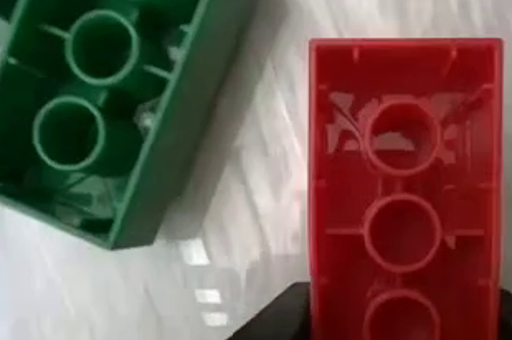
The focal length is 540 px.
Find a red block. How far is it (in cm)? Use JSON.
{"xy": [403, 225], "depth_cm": 8.9}
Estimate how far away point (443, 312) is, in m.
0.089
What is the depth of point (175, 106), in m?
0.091
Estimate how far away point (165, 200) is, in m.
0.104
